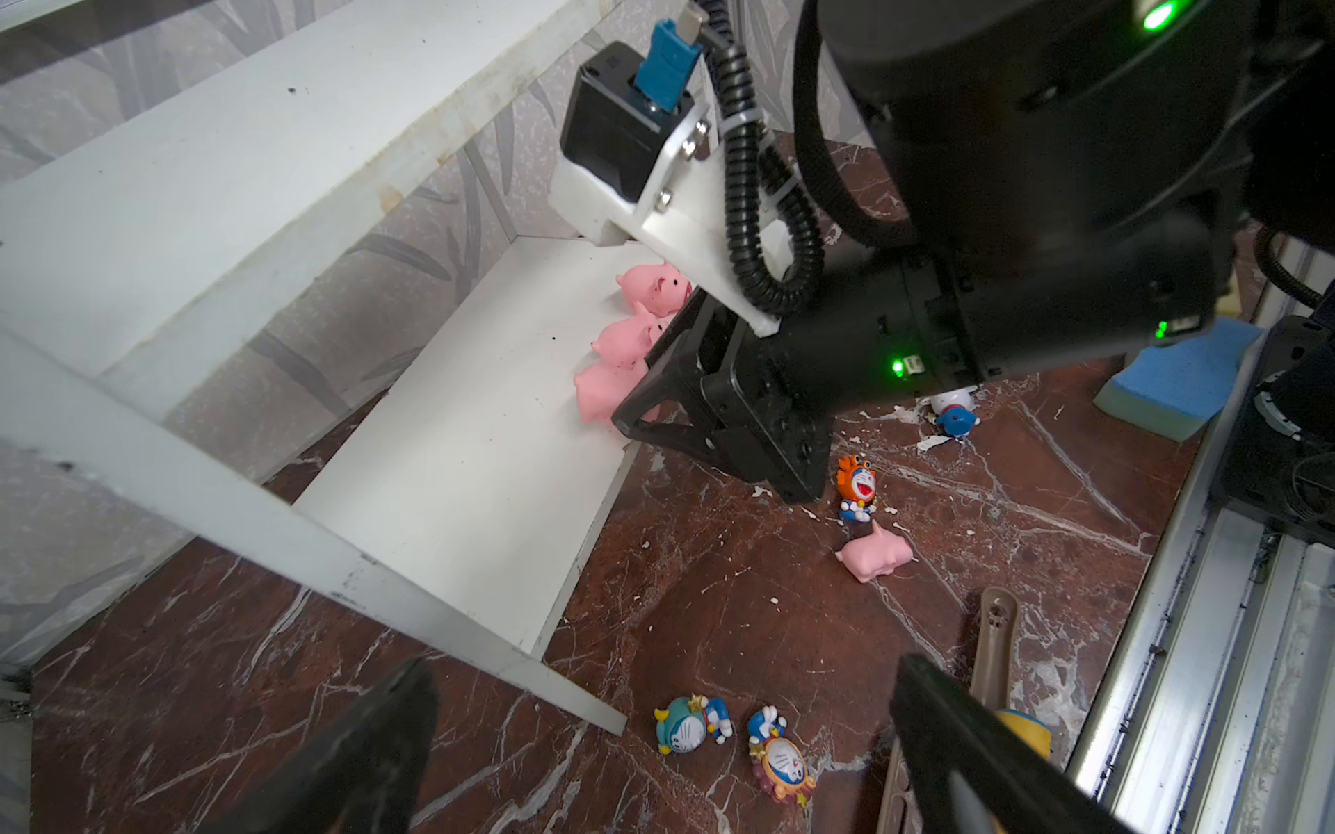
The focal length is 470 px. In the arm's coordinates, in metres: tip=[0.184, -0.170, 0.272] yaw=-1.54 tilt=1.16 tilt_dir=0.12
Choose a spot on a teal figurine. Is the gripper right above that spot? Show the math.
Teal figurine: pixel (687, 725)
Spot straight below the gripper: (749, 779)
Offset right in the image ~ -0.034 m
Offset up in the image ~ 0.026 m
Image right, in the arm's axes = (cos(yaw), sin(yaw)) = (cos(-1.54), sin(-1.54)) = (0.031, -1.000)
Image up, in the arm's axes = (-sin(yaw), cos(yaw)) = (1.000, 0.031)
Move = offset right * image right + offset up * image up = -0.034 * (0.031, -1.000) + 0.026 * (1.000, 0.031) = (0.025, 0.035) m
Goal = tip + move = (0.184, -0.170) + (0.025, 0.035) = (0.209, -0.135) m
Length of the move = sqrt(0.025**2 + 0.035**2) = 0.043 m
Lined up (within 0.02 m)? 0.043 >= 0.02, so no
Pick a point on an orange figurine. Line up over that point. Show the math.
Orange figurine: pixel (856, 487)
Spot straight below the gripper: (749, 779)
Offset right in the image ~ 0.107 m
Offset up in the image ~ 0.170 m
Image right, in the arm's axes = (cos(yaw), sin(yaw)) = (cos(-1.54), sin(-1.54)) = (0.031, -1.000)
Image up, in the arm's axes = (-sin(yaw), cos(yaw)) = (1.000, 0.031)
Move = offset right * image right + offset up * image up = 0.107 * (0.031, -1.000) + 0.170 * (1.000, 0.031) = (0.173, -0.102) m
Goal = tip + move = (0.184, -0.170) + (0.173, -0.102) = (0.357, -0.272) m
Length of the move = sqrt(0.173**2 + (-0.102)**2) = 0.201 m
Lined up before moving (within 0.02 m)? 0.201 >= 0.02, so no
